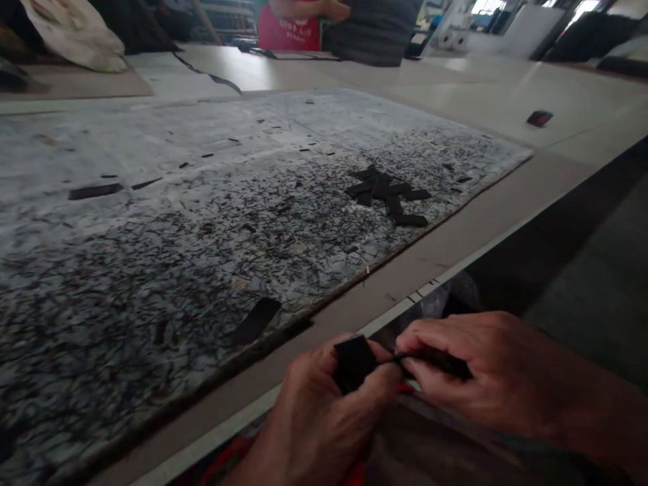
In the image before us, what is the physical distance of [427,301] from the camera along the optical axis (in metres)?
0.934

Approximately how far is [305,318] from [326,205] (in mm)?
194

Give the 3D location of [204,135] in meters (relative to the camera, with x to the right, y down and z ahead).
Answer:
(-0.218, -0.263, 0.402)

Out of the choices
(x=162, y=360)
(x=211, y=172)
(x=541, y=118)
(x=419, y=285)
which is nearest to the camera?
(x=162, y=360)

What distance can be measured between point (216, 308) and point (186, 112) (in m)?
0.555

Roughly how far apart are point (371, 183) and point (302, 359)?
309 millimetres

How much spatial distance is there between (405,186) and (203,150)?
1.150 ft

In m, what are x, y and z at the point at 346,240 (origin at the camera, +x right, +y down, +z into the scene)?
(0.029, -0.005, 0.263)

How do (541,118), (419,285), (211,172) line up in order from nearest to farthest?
(419,285) → (211,172) → (541,118)

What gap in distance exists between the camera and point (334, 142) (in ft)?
1.380

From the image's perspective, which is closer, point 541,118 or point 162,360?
point 162,360

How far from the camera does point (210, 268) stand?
8.99 inches

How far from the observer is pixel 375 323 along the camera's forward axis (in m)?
0.210

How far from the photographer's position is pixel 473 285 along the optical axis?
100.9cm

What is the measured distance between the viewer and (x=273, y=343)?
19.2cm

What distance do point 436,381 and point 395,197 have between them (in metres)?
0.287

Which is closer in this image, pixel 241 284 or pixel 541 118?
pixel 241 284

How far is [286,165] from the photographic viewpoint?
13.89 inches

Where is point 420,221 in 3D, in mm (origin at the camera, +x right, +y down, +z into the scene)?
(140, -42, 294)

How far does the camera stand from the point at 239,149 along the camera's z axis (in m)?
0.379

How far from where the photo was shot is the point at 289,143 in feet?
1.318

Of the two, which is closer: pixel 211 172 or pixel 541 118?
pixel 211 172

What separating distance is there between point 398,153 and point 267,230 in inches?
13.62
